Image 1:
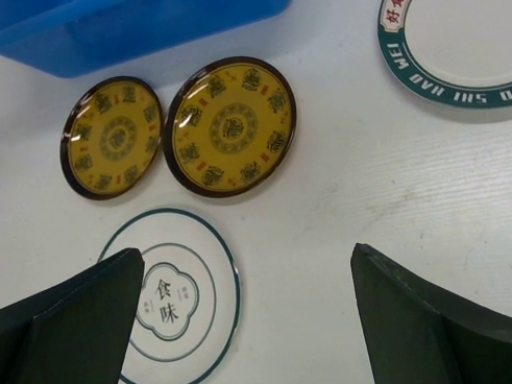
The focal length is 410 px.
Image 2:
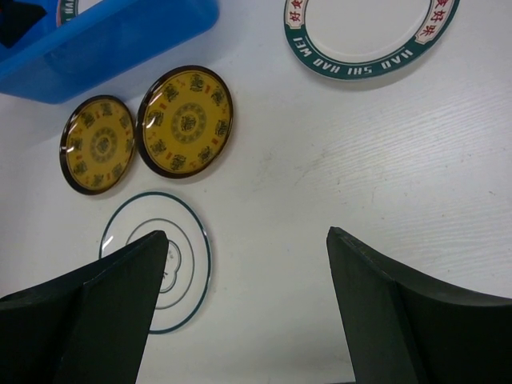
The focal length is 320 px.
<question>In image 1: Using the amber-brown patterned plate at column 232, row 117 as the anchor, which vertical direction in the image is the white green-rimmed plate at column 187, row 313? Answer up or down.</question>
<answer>down</answer>
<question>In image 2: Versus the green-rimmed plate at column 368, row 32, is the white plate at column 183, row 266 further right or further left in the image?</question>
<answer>left</answer>
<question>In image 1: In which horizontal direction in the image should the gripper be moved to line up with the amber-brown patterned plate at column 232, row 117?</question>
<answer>left</answer>
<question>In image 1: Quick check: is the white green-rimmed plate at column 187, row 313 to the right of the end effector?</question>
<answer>No.</answer>
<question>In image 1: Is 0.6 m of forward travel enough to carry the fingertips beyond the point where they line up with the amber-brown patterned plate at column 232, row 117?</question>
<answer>Yes.</answer>
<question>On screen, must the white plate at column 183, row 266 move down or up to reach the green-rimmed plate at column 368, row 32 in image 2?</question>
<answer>up</answer>
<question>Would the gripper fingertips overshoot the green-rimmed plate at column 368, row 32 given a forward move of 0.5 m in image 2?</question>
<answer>Yes.</answer>
